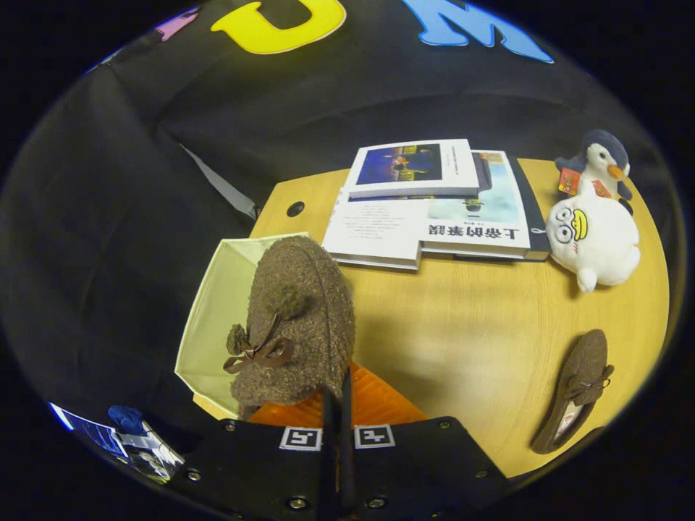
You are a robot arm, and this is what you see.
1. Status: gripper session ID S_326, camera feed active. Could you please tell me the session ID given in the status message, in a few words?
S_326
2. What's the distance to the spot located at 483,333 from the camera position? Answer in centimeters. Format: JSON
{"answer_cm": 29.2}
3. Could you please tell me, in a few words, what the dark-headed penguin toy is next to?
A white plush toy
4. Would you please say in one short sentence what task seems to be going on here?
The gripper seems to be placing a brown shoe into a pale yellow-green box.
5. Give me the depth of the pale yellow-green storage box located at 216,318. Answer in centimeters. Format: JSON
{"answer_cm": 35.4}
6. Please estimate how far the spot at pixel 287,422 lies from the spot located at 483,333. Answer in centimeters. Format: JSON
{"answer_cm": 31.7}
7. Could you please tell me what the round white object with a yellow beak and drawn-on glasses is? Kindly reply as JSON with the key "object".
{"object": "plush toy"}
8. Determine the additional camera distance of the fuzzy brown shoe located at 295,318 over the spot at pixel 287,422. Answer in centimeters. Format: JSON
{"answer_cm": 4.8}
